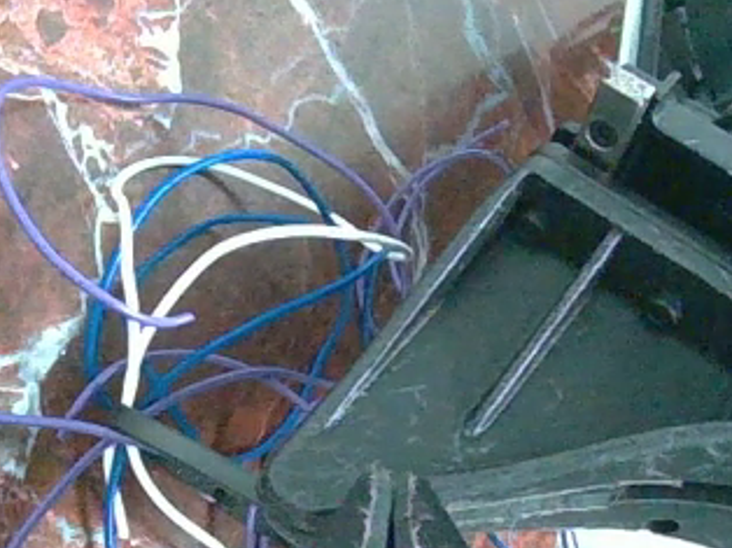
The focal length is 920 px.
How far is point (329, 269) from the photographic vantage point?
0.798ft

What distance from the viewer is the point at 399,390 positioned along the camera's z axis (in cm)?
16.2

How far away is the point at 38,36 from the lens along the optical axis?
19.9 cm

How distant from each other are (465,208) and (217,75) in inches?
3.78

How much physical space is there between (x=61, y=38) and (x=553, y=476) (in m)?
0.138

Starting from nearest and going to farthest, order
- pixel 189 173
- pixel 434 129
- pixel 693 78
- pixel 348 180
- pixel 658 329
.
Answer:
pixel 658 329, pixel 189 173, pixel 348 180, pixel 434 129, pixel 693 78

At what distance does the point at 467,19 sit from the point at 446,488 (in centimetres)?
21.3

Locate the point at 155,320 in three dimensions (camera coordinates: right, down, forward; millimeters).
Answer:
(-41, 9, 181)

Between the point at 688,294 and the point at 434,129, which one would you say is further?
the point at 434,129

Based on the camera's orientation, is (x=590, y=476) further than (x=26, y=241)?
No

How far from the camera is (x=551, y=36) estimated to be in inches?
14.41

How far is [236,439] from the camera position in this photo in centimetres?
20.6

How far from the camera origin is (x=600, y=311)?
0.172 metres

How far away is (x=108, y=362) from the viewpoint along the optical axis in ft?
0.616

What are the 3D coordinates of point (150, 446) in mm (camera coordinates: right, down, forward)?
(-44, 35, 184)

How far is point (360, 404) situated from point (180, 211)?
77mm

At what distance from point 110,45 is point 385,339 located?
100mm

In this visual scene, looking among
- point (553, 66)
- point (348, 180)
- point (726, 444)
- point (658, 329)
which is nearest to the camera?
point (726, 444)

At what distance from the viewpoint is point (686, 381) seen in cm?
16.6

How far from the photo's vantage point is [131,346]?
0.629ft

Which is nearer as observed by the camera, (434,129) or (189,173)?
(189,173)

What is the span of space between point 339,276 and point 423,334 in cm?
7.9

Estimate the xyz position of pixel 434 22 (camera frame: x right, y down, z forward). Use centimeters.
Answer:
(2.3, -8.2, 31.0)
